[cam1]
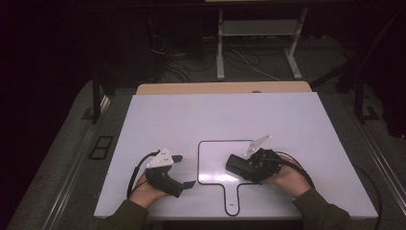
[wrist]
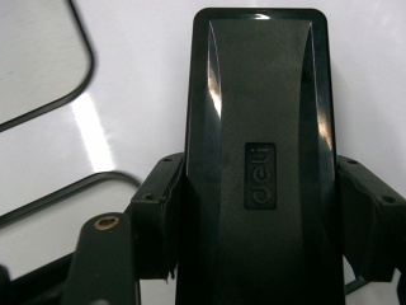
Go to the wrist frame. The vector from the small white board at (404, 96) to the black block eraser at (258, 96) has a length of 83 millimeters.
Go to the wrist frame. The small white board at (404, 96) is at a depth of 116 millimeters.
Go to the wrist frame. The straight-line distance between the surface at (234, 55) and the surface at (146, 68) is 59 millimeters.
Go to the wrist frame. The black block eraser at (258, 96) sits 80 millimeters from the camera.
